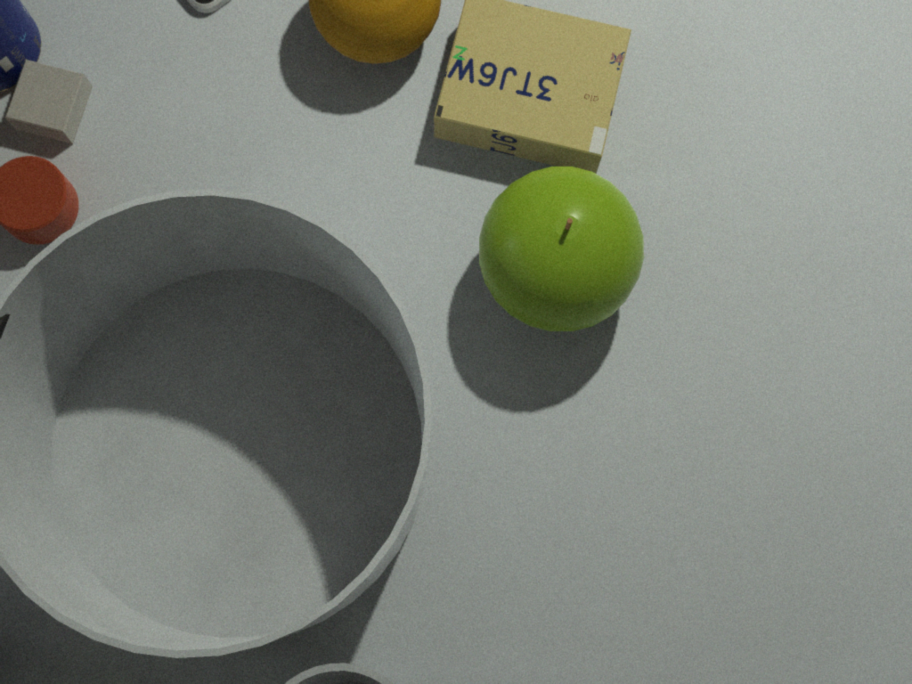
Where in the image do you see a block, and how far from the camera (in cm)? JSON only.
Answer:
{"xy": [49, 101], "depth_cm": 67.3}

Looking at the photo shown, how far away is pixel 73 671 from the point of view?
0.63 metres

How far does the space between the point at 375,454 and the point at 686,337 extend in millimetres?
172

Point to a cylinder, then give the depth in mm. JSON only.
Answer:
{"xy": [36, 200], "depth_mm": 654}

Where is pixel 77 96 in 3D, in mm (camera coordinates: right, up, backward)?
(-200, 129, -675)

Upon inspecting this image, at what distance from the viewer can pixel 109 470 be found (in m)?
0.65

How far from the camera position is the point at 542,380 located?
0.66 m

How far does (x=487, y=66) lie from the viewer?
665mm

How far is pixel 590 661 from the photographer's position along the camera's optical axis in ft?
2.08

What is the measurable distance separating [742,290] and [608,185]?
0.345ft

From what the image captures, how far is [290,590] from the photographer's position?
63.5cm

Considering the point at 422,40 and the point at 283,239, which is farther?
the point at 422,40

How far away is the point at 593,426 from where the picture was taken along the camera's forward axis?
0.66m

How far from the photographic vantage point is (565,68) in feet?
2.18

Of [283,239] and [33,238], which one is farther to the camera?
[33,238]

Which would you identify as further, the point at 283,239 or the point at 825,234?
the point at 825,234

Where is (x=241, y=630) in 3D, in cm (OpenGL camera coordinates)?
(-10.5, -14.2, -63.1)

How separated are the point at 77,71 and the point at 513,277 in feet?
0.90

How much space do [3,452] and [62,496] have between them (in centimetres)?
6.9
